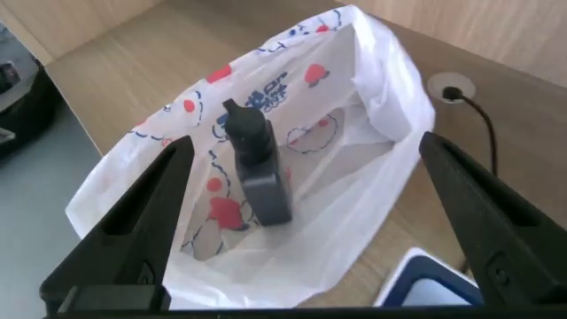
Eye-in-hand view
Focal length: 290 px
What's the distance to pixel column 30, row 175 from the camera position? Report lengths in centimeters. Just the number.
130.7
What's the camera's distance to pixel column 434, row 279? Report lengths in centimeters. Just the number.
19.6
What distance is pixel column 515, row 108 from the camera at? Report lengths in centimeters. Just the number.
35.0
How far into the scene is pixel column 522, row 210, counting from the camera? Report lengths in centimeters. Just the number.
7.8
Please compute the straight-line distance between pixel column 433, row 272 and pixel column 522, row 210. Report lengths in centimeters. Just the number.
14.2
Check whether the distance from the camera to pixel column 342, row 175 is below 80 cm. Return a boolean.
true
